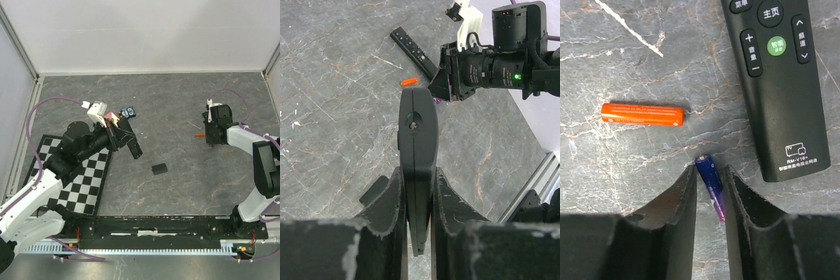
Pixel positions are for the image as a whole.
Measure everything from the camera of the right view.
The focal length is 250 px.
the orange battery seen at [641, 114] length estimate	4 centimeters
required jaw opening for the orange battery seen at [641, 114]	1 centimeter
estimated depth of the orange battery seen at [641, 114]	13 centimeters
